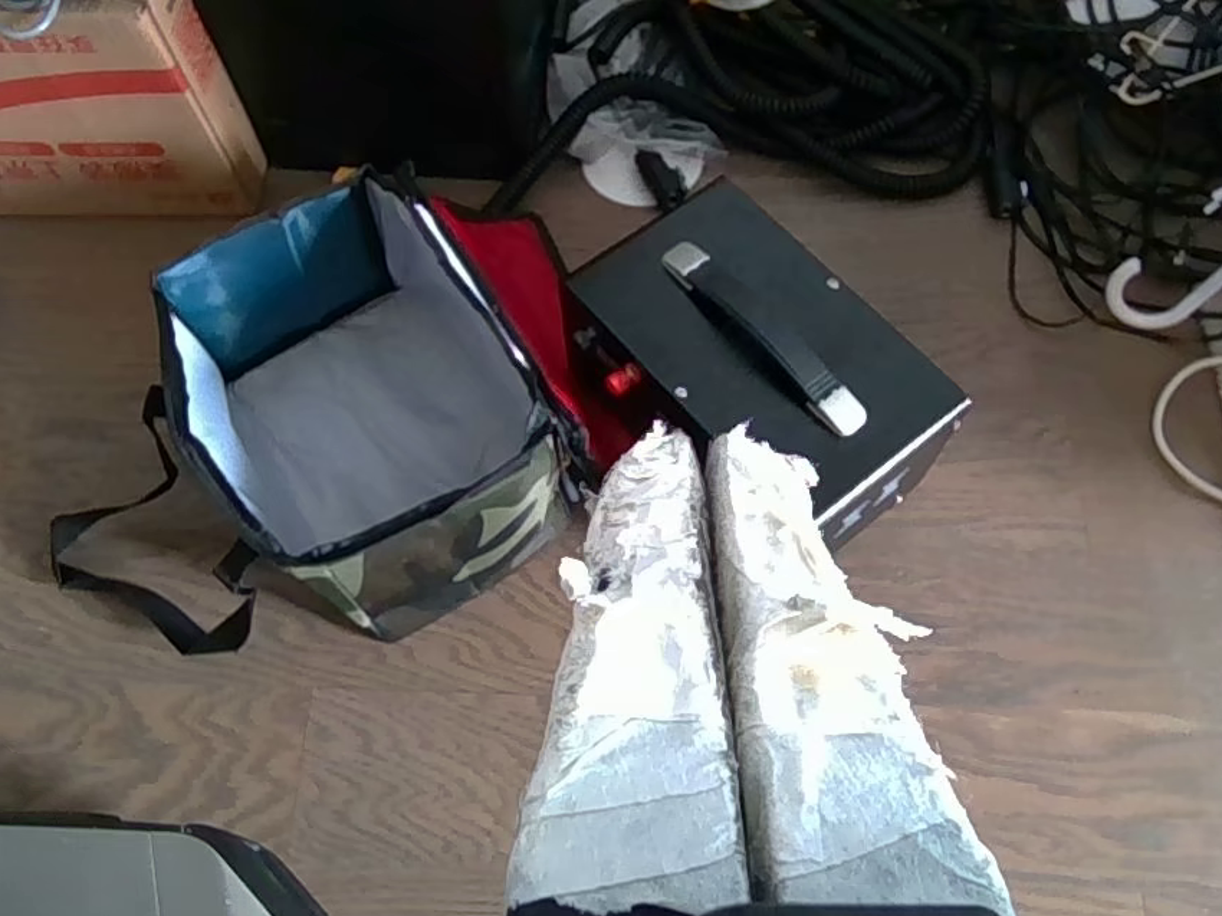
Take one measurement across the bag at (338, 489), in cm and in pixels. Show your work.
Actual span ≈ 33.4 cm
Edge pixels: (226, 235), (403, 635)
Apparent span = √((403 - 226)² + (635 - 235)²) = 437 px
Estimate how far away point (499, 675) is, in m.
0.725
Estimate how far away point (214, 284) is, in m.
0.720
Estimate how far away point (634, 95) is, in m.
0.892
